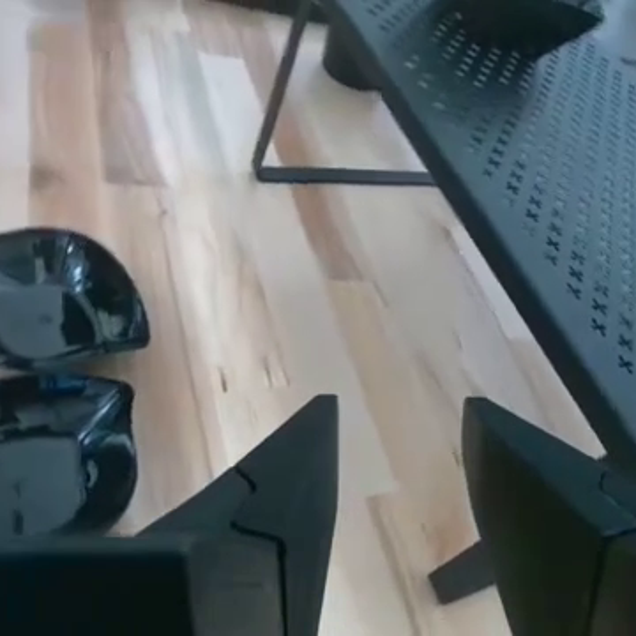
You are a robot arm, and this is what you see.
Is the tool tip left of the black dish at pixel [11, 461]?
No
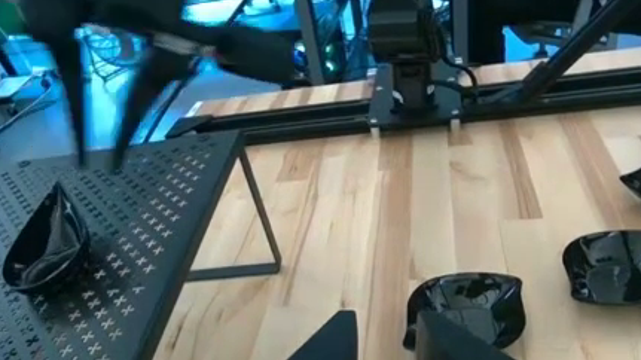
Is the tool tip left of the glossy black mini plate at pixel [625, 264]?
Yes
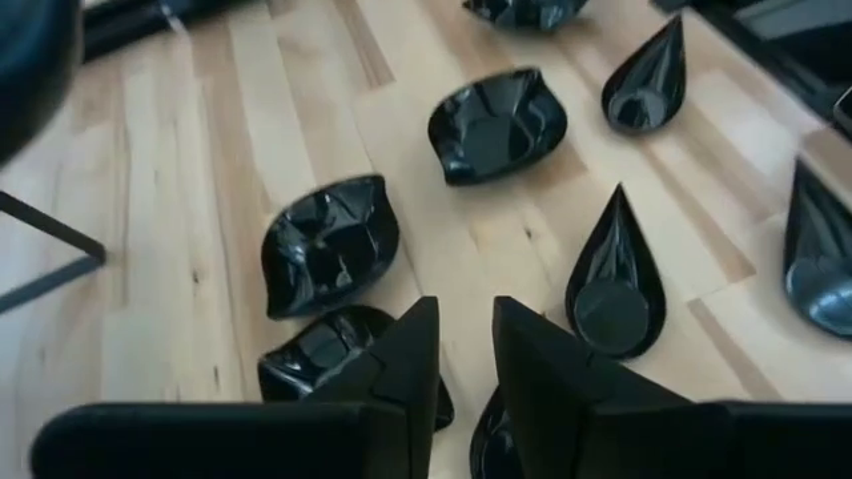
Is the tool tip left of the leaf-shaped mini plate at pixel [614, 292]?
Yes
